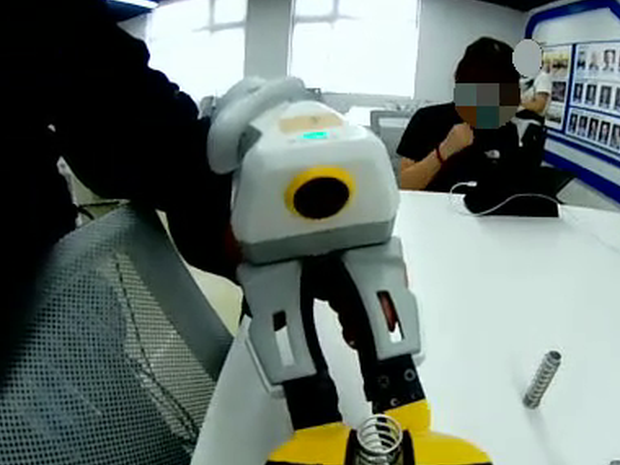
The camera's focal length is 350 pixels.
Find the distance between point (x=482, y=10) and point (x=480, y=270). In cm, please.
497.3 centimeters.
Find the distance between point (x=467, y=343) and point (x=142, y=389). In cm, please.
29.9 centimeters.
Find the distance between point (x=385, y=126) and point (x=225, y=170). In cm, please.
125.2 centimeters.
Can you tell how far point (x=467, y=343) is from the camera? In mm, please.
299 millimeters.
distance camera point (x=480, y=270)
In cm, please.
42.7 centimeters.
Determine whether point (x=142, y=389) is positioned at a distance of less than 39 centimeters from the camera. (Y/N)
Y.
